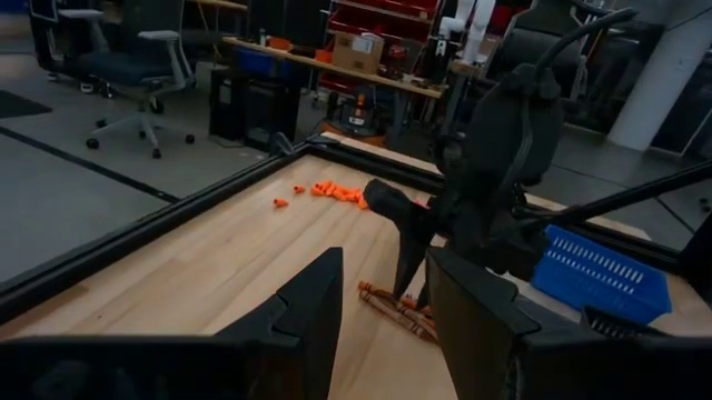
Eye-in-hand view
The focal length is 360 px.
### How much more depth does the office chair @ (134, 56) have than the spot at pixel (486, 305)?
around 2.38 m

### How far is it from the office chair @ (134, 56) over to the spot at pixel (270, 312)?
around 3.01 m

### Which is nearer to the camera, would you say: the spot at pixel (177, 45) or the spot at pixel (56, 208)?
the spot at pixel (56, 208)

